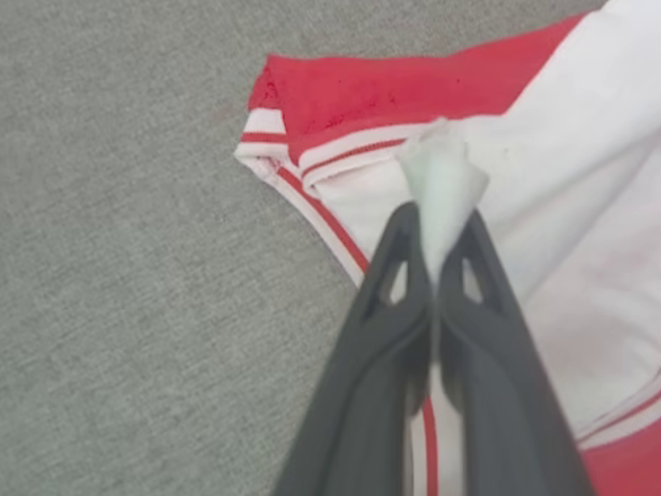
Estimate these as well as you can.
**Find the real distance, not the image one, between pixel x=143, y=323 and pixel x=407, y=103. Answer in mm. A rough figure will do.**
118 millimeters

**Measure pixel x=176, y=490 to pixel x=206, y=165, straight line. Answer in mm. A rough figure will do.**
107 millimeters

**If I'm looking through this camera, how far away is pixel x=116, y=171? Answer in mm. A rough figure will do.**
249 millimeters

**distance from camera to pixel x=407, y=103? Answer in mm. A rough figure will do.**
235 millimeters

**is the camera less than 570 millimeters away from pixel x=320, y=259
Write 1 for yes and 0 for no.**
1

